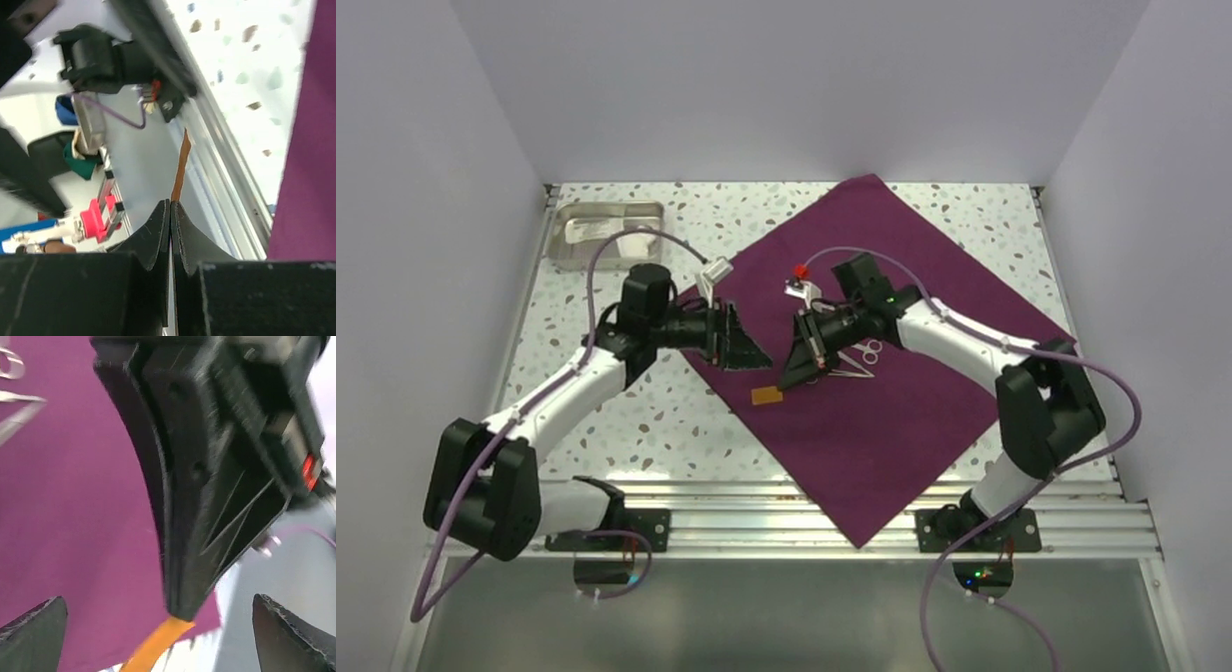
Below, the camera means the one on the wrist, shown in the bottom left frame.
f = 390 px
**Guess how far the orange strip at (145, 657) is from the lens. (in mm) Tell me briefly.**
Approximately 188mm.

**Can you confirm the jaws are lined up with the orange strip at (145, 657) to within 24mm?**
Nope.

